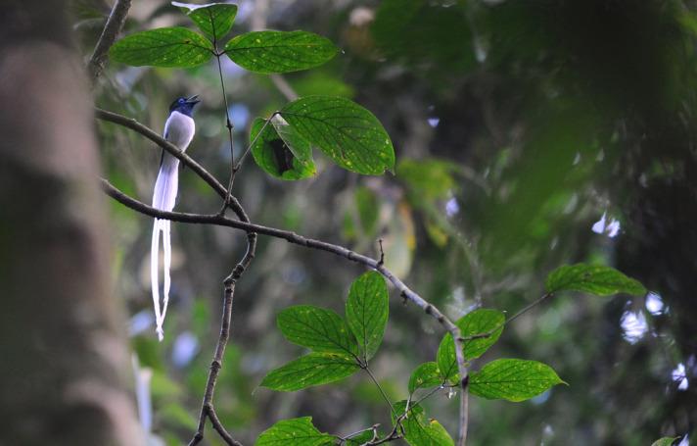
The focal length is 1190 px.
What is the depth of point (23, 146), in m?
1.027
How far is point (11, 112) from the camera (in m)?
1.036
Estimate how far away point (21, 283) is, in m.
0.990
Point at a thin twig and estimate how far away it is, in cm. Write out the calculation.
Pixel: (280, 235)
Opposite edges: (104, 185), (456, 326)
Apparent span = √((456 - 104)² + (326 - 185)²) = 379 px
True span ≈ 54.5 cm
Distance from the camera = focal length · true span / apparent span = 1190 · 54.5 / 379 = 171.1 cm
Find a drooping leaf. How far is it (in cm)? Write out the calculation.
Pixel: (343, 132)
Opposite edges: (291, 102), (394, 163)
Apparent span = √((394 - 291)² + (163 - 102)²) = 120 px
True span ≈ 17.5 cm
Distance from the camera = focal length · true span / apparent span = 1190 · 17.5 / 120 = 173.5 cm
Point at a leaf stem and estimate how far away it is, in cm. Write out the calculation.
Pixel: (379, 387)
Opposite edges: (364, 365), (395, 415)
Apparent span = √((395 - 364)² + (415 - 365)²) = 59 px
True span ≈ 8.3 cm
Distance from the camera = focal length · true span / apparent span = 1190 · 8.3 / 59 = 167.4 cm
